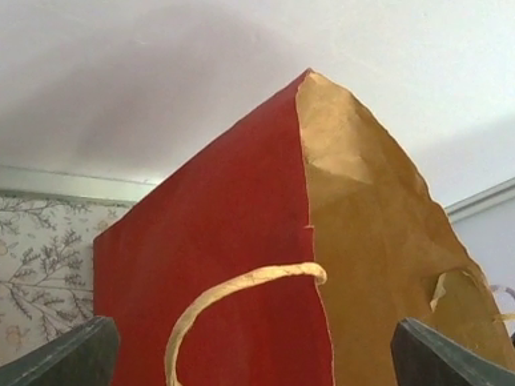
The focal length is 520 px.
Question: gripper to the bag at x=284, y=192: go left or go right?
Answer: Right.

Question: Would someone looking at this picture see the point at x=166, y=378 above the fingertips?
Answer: No.

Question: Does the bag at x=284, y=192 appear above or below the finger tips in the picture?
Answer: Above.

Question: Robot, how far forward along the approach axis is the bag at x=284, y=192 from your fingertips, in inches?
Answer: 3.7 in.

